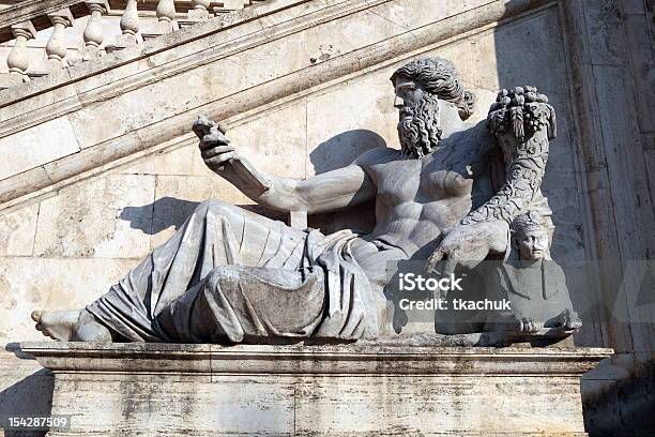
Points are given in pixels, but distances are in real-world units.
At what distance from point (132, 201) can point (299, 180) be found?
51.4 inches

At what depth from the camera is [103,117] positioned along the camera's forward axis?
20.7 feet

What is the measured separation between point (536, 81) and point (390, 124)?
54.4 inches

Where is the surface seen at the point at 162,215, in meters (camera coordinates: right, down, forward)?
(-1.26, -0.02, 6.20)

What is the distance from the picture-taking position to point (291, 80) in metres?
6.66

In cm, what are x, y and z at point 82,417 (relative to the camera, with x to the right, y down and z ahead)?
(-129, 105, 431)

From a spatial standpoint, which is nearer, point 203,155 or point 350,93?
point 203,155

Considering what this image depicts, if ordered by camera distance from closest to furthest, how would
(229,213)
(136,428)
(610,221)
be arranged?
(136,428)
(229,213)
(610,221)

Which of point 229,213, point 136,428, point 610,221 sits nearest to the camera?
point 136,428

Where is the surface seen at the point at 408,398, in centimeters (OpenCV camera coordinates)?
(44, 98, 442)

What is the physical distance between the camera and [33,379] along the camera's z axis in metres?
5.46

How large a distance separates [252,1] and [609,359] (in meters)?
4.65

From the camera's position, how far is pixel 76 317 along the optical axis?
15.6 feet

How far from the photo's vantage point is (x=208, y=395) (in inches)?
172

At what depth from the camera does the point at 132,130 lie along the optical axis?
632 centimetres

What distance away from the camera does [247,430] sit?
14.1 ft

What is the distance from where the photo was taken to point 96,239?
6059 millimetres

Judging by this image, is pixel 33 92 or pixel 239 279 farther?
pixel 33 92

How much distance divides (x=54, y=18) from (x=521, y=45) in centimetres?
426

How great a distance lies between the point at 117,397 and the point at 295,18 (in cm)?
367

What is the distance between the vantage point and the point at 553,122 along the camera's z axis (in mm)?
5395

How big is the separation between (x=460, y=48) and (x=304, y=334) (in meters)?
3.56

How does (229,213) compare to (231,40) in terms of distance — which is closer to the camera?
(229,213)
